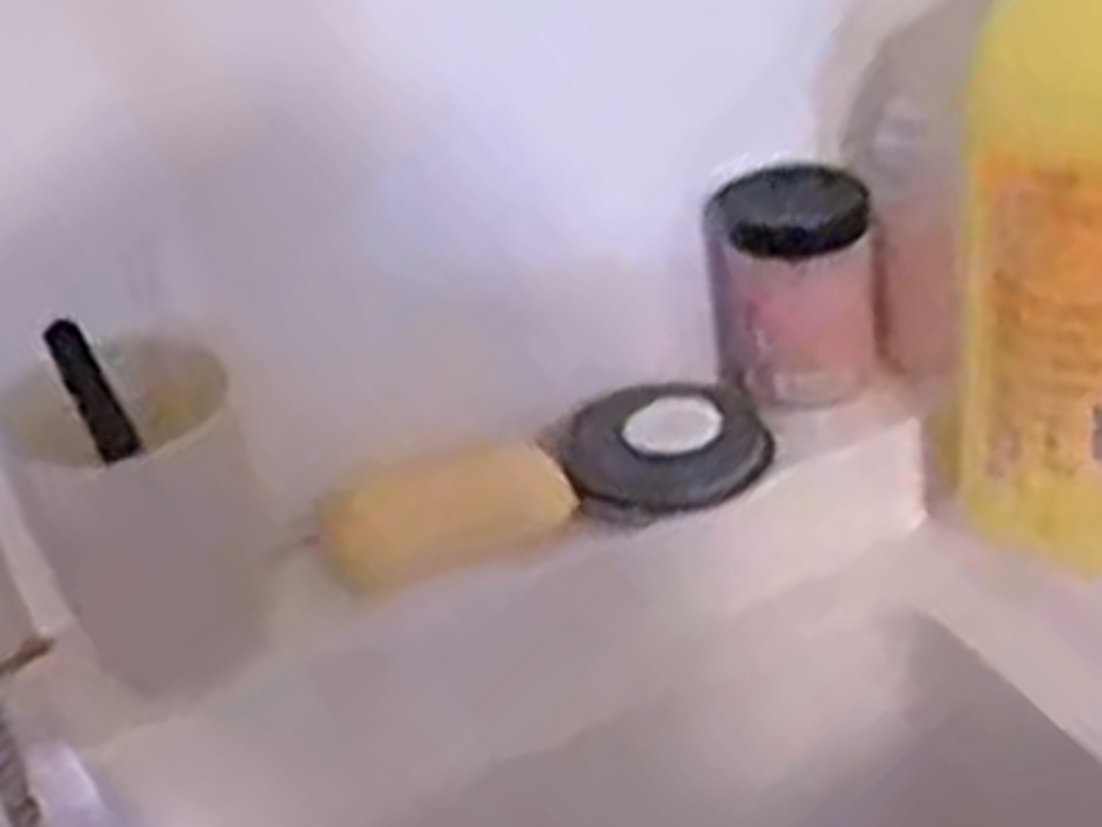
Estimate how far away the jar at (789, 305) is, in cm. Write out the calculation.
Opposite edges: (783, 162), (783, 417)
Real size ≈ 10.2 cm
Size in pixels = 417 − 162 = 255 px
Focal length ≈ 1930 px
Distance from the camera = focal length × real size / size in pixels = 1930 × 10.2 / 255 = 77.2 cm
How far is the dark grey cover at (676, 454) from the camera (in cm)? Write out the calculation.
Opposite edges: (559, 470), (769, 428)
Real size ≈ 8.3 cm
Size in pixels = √((769 − 559)² + (470 − 428)²) = 214 px
Distance from the camera = focal length × real size / size in pixels = 1930 × 8.3 / 214 = 74.9 cm
